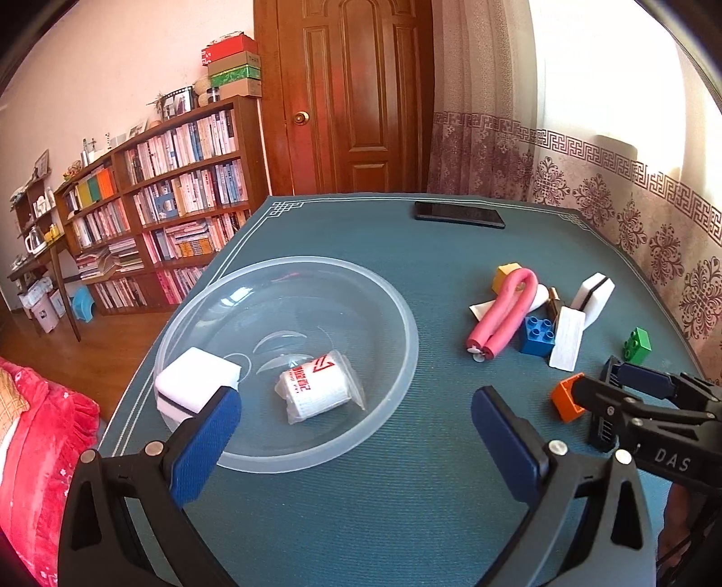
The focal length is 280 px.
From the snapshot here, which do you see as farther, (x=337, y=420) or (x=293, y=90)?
(x=293, y=90)

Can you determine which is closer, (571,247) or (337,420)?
(337,420)

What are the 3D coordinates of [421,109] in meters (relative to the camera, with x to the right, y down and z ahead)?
(0.304, -0.928, 1.027)

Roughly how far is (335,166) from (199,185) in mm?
675

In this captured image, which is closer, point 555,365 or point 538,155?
point 555,365

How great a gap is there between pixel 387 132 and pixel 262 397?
1.291 m

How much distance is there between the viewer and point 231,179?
1.094 m

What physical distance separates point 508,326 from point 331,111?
4.096 feet

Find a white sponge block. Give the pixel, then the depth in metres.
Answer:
(193, 383), 0.156 metres

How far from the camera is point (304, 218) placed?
1.567 feet

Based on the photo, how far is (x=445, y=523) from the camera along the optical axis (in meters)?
0.127

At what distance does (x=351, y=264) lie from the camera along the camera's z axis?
0.281 m

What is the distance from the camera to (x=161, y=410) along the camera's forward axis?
0.477 feet

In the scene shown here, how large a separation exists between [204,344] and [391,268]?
23.1 centimetres

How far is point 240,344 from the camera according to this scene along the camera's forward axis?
0.245 meters

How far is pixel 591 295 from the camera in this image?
0.209m

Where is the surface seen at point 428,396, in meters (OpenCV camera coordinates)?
(0.056, 0.068, 0.202)

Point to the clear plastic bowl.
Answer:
(288, 361)

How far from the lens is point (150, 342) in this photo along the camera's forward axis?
129.1 centimetres
